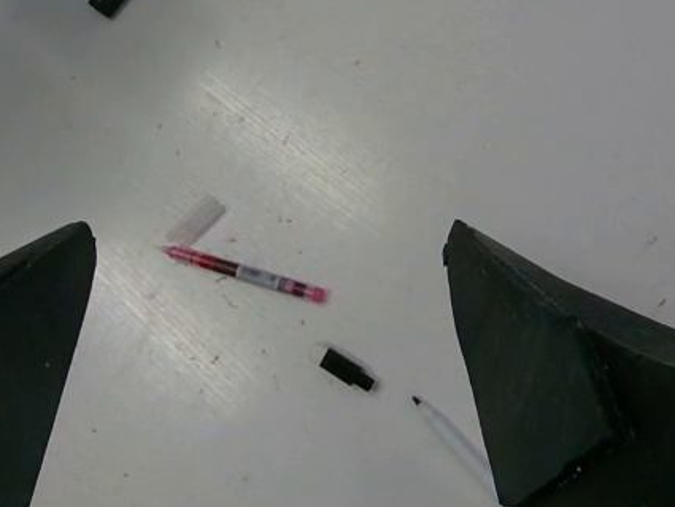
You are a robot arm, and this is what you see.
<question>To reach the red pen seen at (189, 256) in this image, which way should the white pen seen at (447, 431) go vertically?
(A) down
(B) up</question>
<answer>B</answer>
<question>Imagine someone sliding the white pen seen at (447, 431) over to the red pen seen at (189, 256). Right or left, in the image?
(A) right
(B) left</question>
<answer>B</answer>
